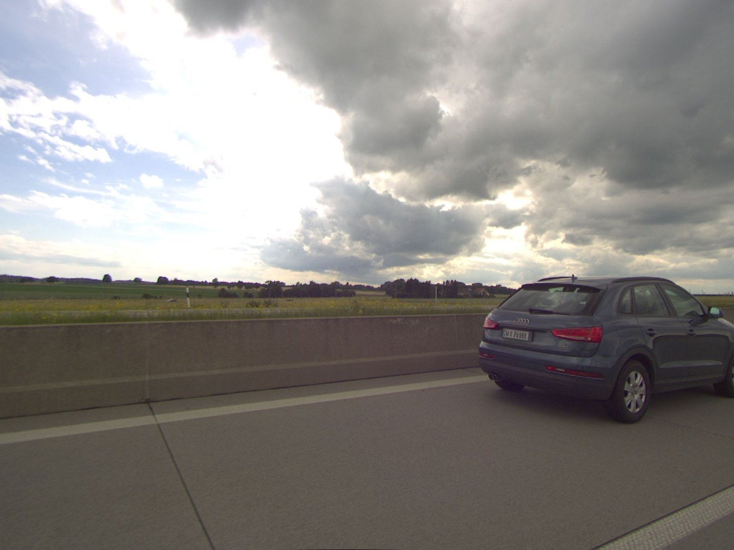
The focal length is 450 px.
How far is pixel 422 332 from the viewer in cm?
362

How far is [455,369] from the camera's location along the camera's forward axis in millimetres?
3673

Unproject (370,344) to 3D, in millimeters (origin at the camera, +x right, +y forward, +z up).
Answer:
(27, 3760, -557)

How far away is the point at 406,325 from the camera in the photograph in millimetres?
3672

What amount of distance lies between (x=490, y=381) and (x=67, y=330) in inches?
180

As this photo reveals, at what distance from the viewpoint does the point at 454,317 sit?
389 cm

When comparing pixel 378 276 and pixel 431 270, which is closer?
pixel 378 276

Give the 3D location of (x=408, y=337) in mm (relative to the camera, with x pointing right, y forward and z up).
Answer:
(340, 3711, -492)

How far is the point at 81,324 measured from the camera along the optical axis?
5028 mm

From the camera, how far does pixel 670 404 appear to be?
5.64 m

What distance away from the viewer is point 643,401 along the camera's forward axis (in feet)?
16.8

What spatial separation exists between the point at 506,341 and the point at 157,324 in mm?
4059

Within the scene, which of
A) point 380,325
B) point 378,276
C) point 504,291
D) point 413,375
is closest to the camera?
point 413,375

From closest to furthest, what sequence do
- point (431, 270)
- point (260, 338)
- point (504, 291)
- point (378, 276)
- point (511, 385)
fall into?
1. point (511, 385)
2. point (378, 276)
3. point (504, 291)
4. point (431, 270)
5. point (260, 338)

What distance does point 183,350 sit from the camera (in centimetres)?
555

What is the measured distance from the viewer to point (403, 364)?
11.8 feet

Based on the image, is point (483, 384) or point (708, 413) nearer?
point (483, 384)

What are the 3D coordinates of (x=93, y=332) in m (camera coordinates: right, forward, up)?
(-3.13, 5.06, -0.63)

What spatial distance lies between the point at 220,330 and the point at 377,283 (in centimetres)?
251

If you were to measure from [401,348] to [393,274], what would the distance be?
2.84 feet

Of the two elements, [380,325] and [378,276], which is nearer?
[380,325]

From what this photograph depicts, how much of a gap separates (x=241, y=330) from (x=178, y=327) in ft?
2.64

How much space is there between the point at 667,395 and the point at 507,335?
3.57m
